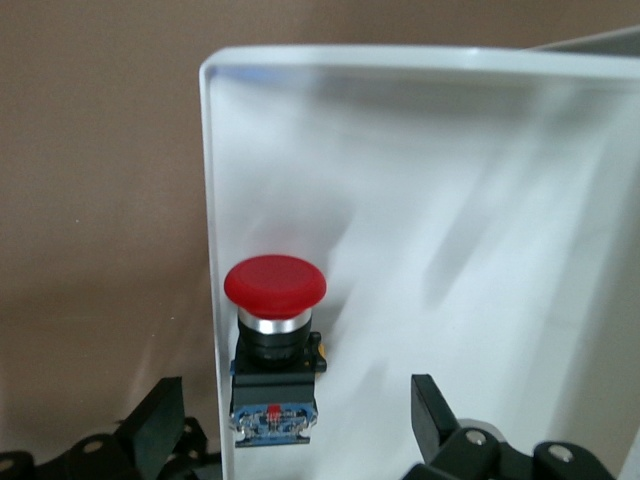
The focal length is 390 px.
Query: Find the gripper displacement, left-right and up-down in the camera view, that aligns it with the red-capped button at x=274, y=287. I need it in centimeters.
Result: left 0.8, then up 4.2
